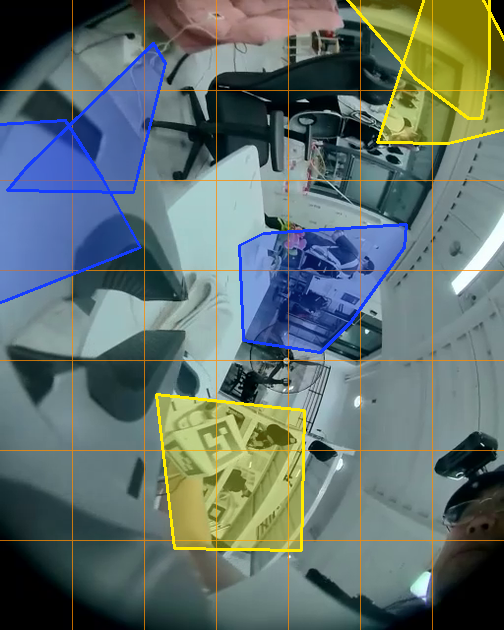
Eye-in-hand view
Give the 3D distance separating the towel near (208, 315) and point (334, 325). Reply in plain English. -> The distance of the towel near (208, 315) from point (334, 325) is about 5.69 meters.
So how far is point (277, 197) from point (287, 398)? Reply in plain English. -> The vector from point (277, 197) to point (287, 398) has a length of 7.37 meters.
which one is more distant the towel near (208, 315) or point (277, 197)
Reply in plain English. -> As for the towel near (208, 315) and point (277, 197), the farther away is point (277, 197).
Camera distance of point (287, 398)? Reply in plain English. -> The distance between the lens and point (287, 398) is 6.37 meters.
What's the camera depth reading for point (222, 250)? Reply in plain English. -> From the lens, point (222, 250) is about 0.33 meters away.
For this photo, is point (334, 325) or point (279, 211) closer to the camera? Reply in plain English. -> Between point (334, 325) and point (279, 211), the one that comes first in depth is point (279, 211).
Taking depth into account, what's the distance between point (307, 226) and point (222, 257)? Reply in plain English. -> The distance separating point (307, 226) and point (222, 257) is roughly 2.63 meters.
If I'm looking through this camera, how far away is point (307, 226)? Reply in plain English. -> The range from the camera to point (307, 226) is 2.33 meters.
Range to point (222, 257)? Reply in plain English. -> The camera is separated from point (222, 257) by 0.34 meters.
